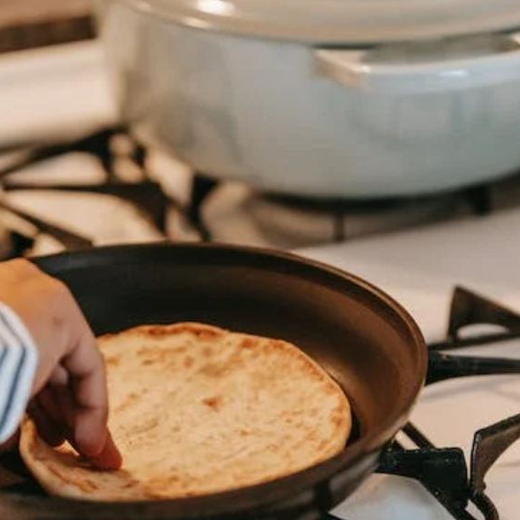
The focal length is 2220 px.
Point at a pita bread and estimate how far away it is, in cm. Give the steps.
Position in the image: (199, 417)
Edges: (20, 449), (341, 392)
Size in pixels = √((341 − 20)² + (449 − 392)²) = 326 px
Real size ≈ 16.7 cm
Distance = focal length × real size ÷ size in pixels = 2220 × 16.7 ÷ 326 = 113.7 cm
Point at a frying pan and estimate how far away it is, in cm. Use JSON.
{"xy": [225, 302], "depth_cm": 121.1}
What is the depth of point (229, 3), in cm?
129.7
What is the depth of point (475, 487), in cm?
109.5
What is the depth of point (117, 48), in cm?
139.3
